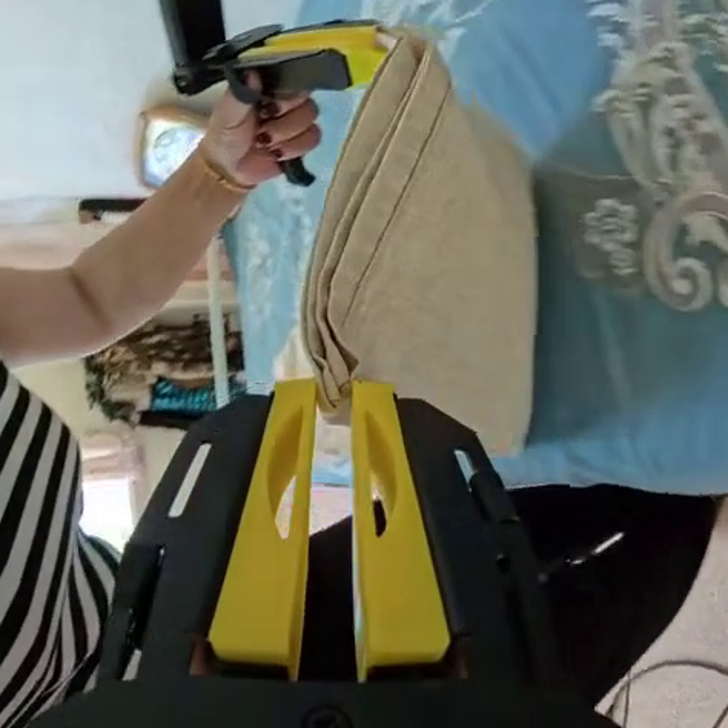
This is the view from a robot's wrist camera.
depth at the spot at (564, 49): 30.2 cm.
the spot at (115, 530) camera depth: 299.2 cm.
camera proximity the spot at (711, 421) vs the spot at (33, 102): The spot at (711, 421).
the spot at (33, 102)–the spot at (60, 82) distance: 12.1 cm.
the spot at (154, 240) observed depth: 37.7 cm.
